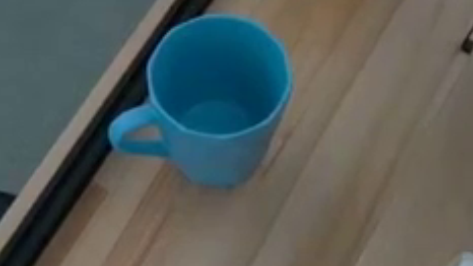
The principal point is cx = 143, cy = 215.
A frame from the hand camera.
Q: Identify the blue mug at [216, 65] and give its position relative to the camera as x, y, z in cm, using the axes x right, y down, z forward.
A: [5.0, -10.2, 45.1]
